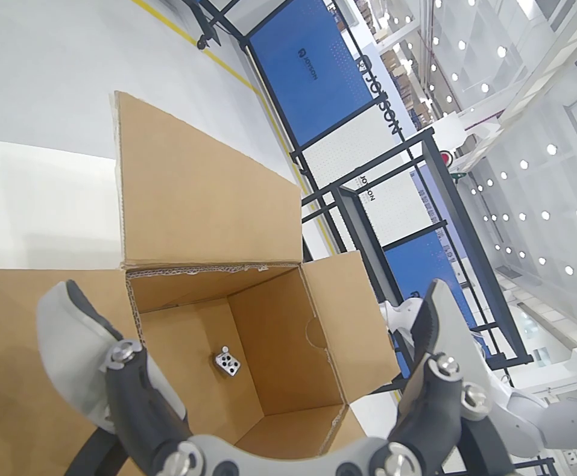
Find the distance between point (291, 40) and the camera. Use centimetres.
Point (291, 40) is at a depth of 346.7 centimetres.
please estimate depth for point (66, 111)
Use centimetres.
From the viewpoint of this photo, point (66, 111) is 113.4 centimetres away.
camera to point (15, 263) distance pls
Use centimetres.
Point (15, 263) appears at a camera distance of 26.7 centimetres.
Say the depth of point (318, 23). Use centimetres.
The estimated depth of point (318, 23) from the camera is 333.0 centimetres.
